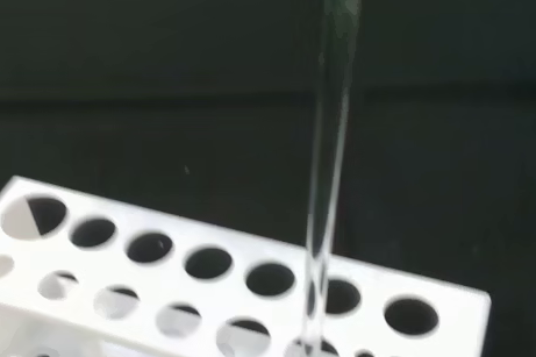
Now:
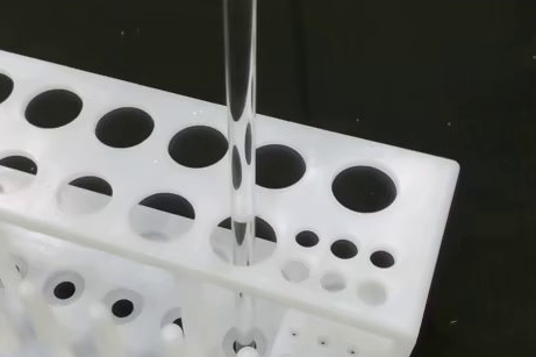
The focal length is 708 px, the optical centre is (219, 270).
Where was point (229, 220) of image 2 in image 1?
[299, 342]
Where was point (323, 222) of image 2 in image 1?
[378, 343]
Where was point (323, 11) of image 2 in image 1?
[358, 145]
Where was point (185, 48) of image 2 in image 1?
[239, 178]
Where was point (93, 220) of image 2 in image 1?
[186, 341]
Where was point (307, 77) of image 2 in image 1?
[346, 204]
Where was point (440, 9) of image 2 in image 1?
[460, 144]
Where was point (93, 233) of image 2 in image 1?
[187, 352]
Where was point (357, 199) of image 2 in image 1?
[396, 313]
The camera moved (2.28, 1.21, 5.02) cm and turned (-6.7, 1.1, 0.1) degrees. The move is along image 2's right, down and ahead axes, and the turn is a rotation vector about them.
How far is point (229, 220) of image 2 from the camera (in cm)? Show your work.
In image 1: (299, 342)
Lens distortion: small
With the camera's turn undone = (299, 342) rotated by (6.7, -1.1, -0.1) degrees = (285, 259)
Disparity in x = 285 − 229 = 56 px
Pixels from centre = 285 − 219 = 66 px
Depth = (focal length × move right − pixels from centre × move ahead) / disparity = (708 × 2.28 − 66 × 5.02) / 56 = (1614.24 − 331.32) / 56 = 1282.92 / 56 = 22.9 cm
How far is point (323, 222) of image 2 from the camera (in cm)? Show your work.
In image 1: (378, 343)
Lens distortion: small
With the camera's turn undone = (378, 343) rotated by (6.7, -1.1, -0.1) degrees = (363, 260)
Disparity in x = 363 − 323 = 40 px
Pixels from centre = 363 − 219 = 144 px
Depth = (focal length × move right − pixels from centre × move ahead) / disparity = (708 × 2.28 − 144 × 5.02) / 40 = (1614.24 − 722.88) / 40 = 891.36 / 40 = 22.3 cm
